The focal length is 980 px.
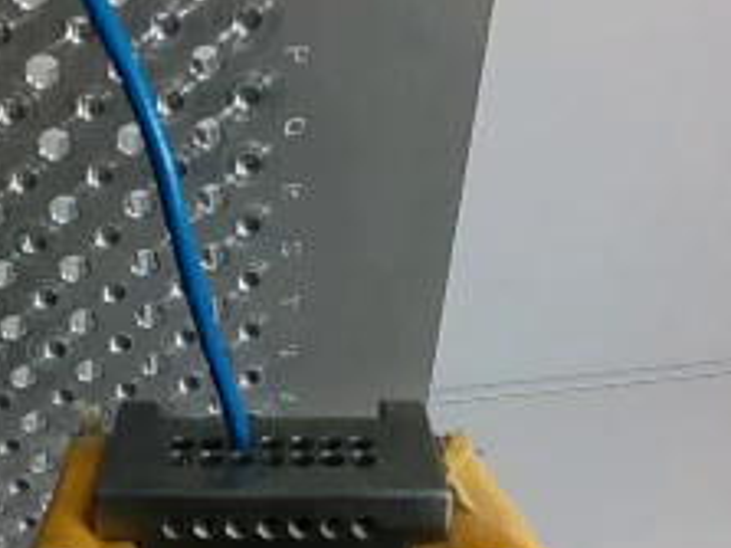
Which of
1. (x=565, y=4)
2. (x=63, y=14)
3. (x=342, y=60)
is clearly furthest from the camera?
(x=565, y=4)

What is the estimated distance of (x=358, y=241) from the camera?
0.289 m

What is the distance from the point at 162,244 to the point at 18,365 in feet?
0.203

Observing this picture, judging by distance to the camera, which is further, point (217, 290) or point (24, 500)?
point (24, 500)

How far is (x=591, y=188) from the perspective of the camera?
45.41 inches

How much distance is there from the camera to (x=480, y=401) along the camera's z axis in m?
1.315

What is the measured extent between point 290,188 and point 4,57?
82 millimetres

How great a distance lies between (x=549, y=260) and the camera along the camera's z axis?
1.210 m

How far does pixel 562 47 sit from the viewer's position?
102.7 centimetres

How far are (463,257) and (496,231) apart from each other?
48 millimetres

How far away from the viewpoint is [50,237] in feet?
0.867

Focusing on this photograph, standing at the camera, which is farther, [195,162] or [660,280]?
[660,280]

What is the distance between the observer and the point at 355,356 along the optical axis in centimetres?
31.7

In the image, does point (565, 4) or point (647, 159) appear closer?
point (565, 4)

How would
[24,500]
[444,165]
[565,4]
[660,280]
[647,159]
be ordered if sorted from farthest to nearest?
[660,280] > [647,159] > [565,4] > [24,500] > [444,165]

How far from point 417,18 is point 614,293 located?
3.475 ft

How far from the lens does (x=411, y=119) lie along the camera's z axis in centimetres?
26.8

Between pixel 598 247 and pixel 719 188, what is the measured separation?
0.146 metres

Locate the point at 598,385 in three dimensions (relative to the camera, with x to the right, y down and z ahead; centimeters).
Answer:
(30.6, 14.9, 134.4)

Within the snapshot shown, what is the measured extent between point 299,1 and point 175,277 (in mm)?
87

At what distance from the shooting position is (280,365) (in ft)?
1.025

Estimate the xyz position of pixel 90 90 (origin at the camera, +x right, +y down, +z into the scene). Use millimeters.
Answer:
(-68, -46, 242)

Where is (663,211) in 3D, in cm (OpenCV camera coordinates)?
(34.2, -7.0, 119.8)
